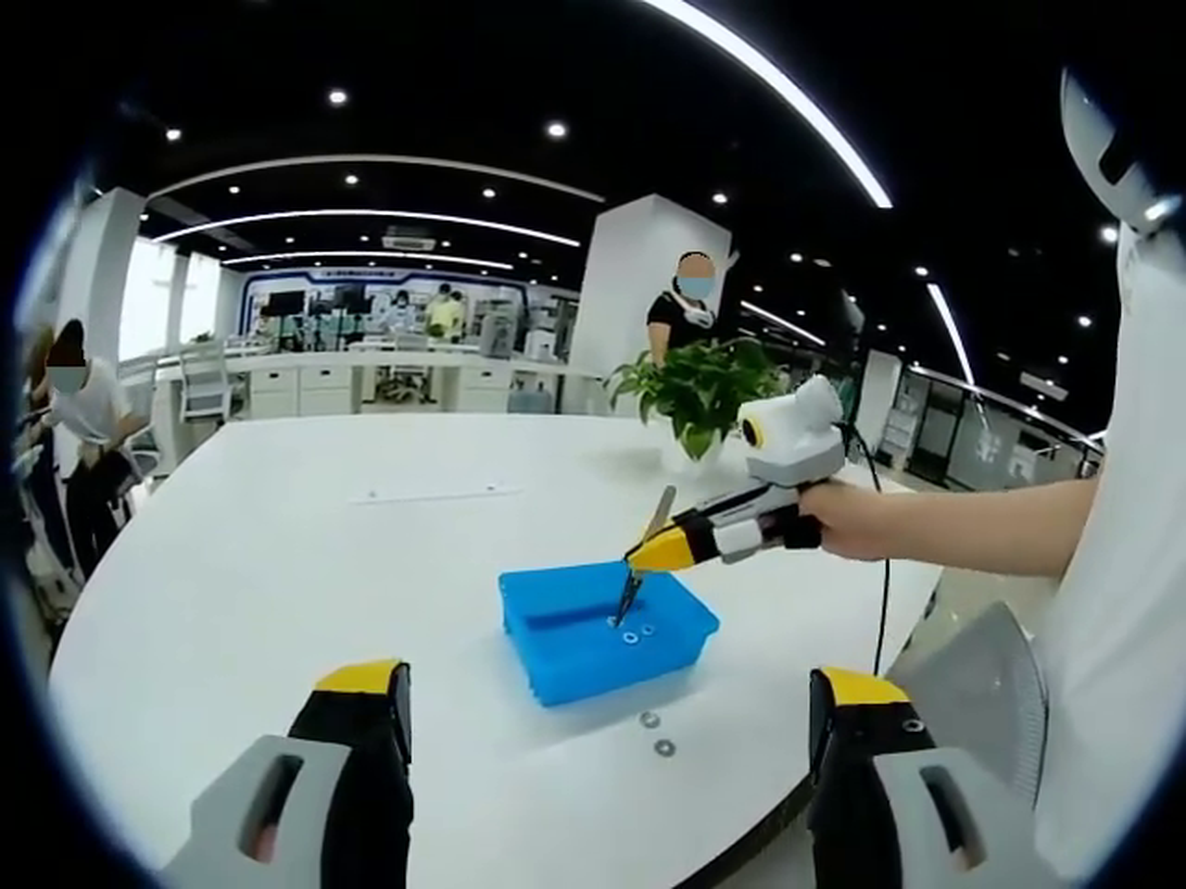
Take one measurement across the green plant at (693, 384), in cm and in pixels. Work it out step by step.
Physical size ~ 20.5 cm
Edge pixels: (668, 354), (730, 428)
Apparent size = sqrt((730 - 668)**2 + (428 - 354)**2) = 97 px
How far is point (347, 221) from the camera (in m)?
3.289
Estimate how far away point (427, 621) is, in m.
0.318
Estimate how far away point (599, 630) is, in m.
0.359
